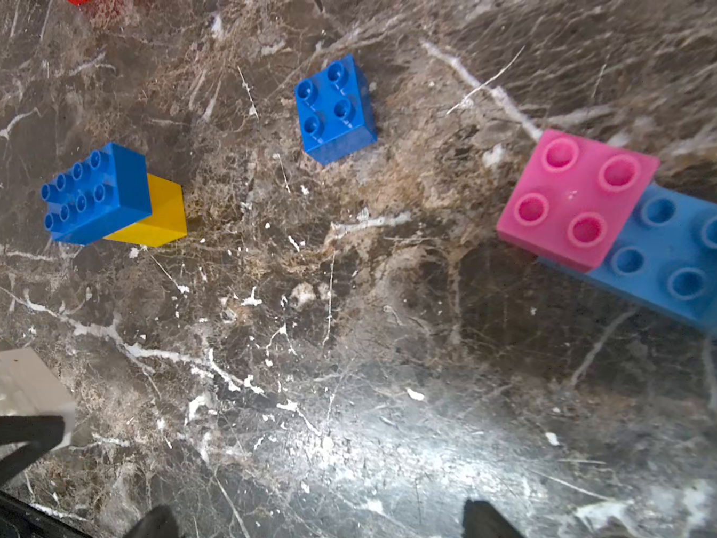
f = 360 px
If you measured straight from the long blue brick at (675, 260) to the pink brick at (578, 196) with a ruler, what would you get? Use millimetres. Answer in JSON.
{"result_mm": 39}
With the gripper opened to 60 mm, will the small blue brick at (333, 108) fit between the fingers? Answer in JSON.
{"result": true}
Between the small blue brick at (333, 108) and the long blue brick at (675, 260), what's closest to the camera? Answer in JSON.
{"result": "long blue brick"}
